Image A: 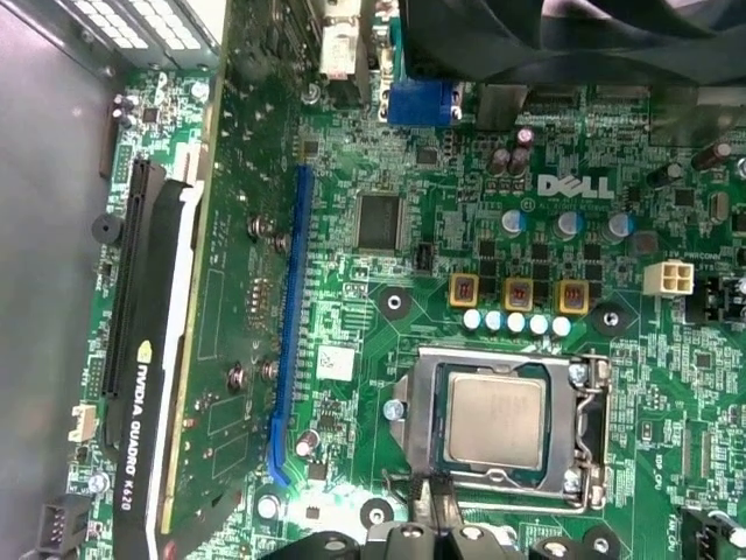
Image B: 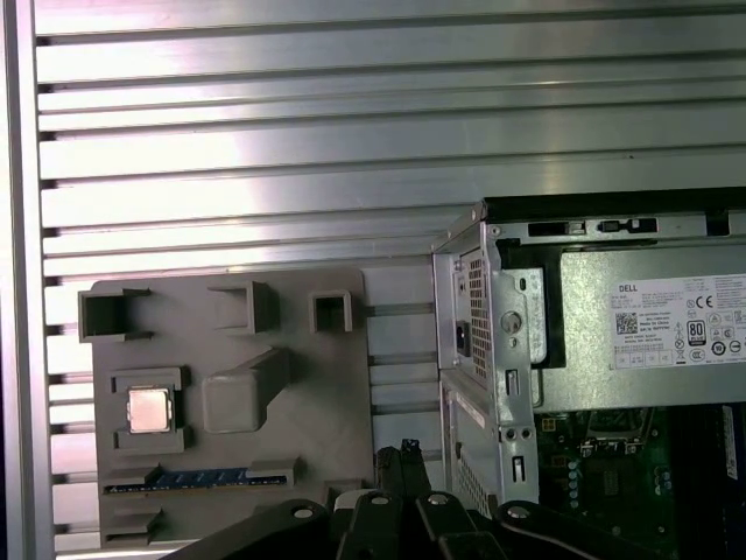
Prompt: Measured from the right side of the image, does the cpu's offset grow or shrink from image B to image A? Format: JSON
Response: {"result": "shrink"}

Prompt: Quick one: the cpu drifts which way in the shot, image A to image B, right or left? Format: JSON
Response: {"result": "left"}

